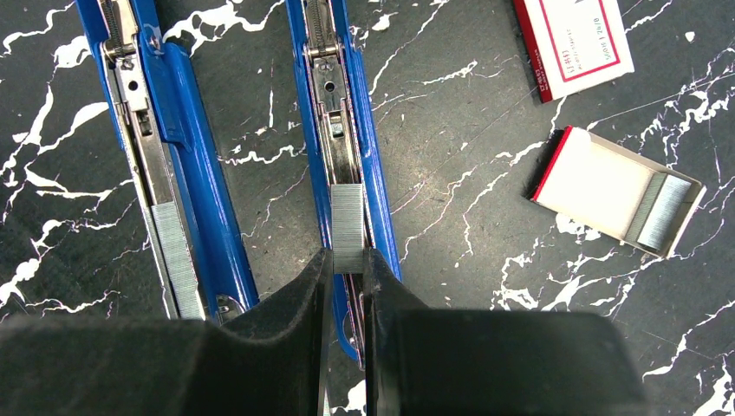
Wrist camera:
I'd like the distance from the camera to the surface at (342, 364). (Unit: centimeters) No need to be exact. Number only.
19
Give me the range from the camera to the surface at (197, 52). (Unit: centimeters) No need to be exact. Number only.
18
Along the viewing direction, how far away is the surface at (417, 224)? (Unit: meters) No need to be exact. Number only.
0.19
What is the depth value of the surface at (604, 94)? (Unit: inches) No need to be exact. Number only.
7
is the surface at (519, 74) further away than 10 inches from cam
no
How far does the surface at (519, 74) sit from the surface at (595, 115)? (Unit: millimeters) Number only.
42
